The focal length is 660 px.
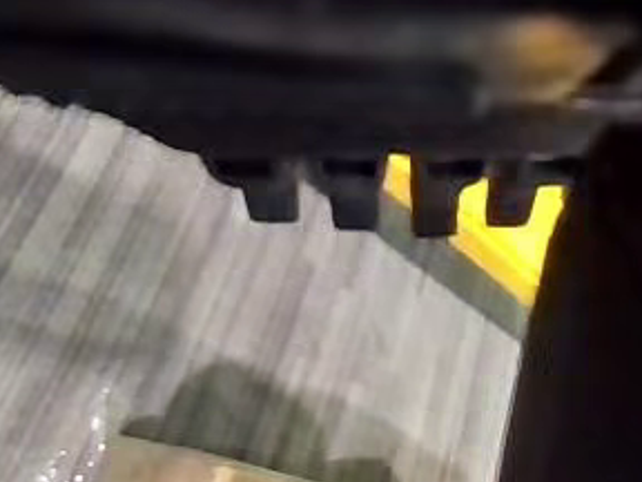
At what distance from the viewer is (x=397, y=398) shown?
0.934m

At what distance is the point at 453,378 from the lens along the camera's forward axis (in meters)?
1.009

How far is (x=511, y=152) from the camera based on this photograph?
76mm

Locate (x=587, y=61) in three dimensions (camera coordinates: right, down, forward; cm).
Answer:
(2.1, -1.4, 5.1)

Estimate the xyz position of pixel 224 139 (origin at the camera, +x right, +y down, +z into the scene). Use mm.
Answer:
(-11, -11, 78)

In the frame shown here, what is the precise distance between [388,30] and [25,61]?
0.029m

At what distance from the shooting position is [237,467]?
0.542 m

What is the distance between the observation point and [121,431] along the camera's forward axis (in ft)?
2.264

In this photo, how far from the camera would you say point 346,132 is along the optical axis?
2.83 inches

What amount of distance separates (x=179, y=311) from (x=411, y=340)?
14.36 inches

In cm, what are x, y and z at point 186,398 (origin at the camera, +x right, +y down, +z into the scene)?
(-14.4, 17.1, 73.6)

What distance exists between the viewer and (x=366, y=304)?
2.965 ft

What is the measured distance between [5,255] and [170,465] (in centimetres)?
23.8

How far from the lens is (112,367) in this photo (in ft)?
2.259

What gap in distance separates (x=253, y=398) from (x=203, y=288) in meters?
0.143

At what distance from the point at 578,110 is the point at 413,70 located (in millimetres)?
17

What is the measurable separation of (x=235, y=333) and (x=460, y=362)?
16.11 inches

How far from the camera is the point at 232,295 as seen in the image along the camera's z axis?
778mm
